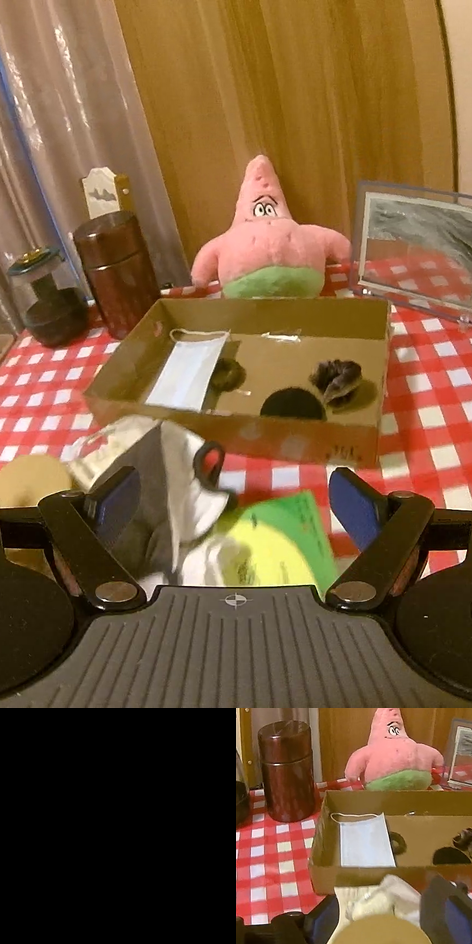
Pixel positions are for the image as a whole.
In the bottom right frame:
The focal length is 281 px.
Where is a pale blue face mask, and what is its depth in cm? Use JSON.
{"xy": [365, 841], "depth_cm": 51.5}
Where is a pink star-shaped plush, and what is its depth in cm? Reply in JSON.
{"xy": [395, 753], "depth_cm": 56.4}
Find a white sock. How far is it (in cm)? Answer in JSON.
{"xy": [380, 899], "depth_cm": 34.1}
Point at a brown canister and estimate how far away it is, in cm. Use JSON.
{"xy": [286, 770], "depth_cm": 49.8}
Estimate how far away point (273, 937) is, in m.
0.08
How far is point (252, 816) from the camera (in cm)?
56.9
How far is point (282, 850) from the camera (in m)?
0.50
